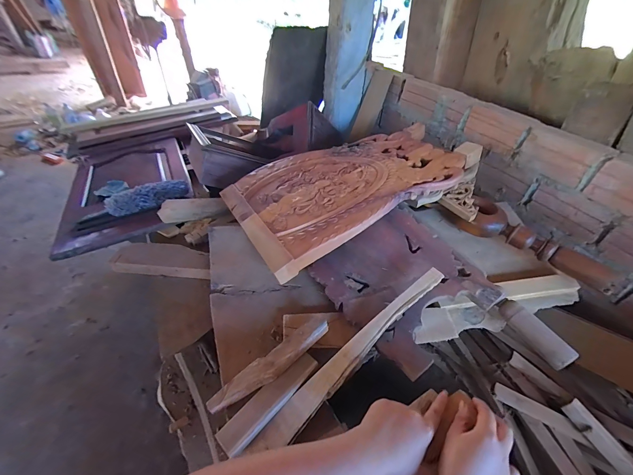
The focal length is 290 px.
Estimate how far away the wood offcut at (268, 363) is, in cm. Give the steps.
Edges: (208, 411), (328, 323)
Physical size ~ 24.8 cm
Size in the image = sqrt((328 - 208)**2 + (411 - 323)**2) = 149 px
Distance = focal length * physical size / size in the image = 290 * 24.8 / 149 = 48.3 cm
